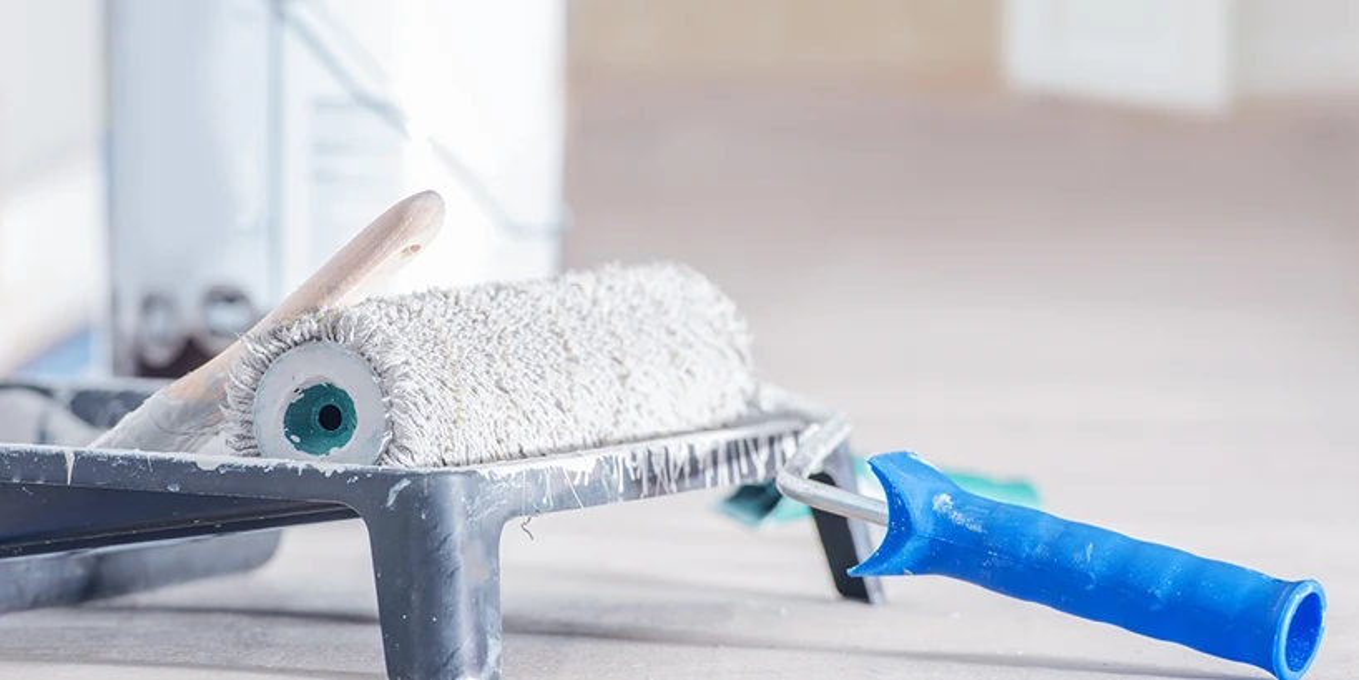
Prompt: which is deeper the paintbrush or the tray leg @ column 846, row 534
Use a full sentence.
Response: Between the paintbrush and the tray leg @ column 846, row 534, the more distant from the lens is the tray leg.

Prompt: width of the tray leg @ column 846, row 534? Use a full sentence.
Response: The real-world width of the tray leg @ column 846, row 534 is close to 0.9 inches.

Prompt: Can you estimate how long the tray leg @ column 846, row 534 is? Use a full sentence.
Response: At its longest, the tray leg @ column 846, row 534 measures roughly 2.7 inches.

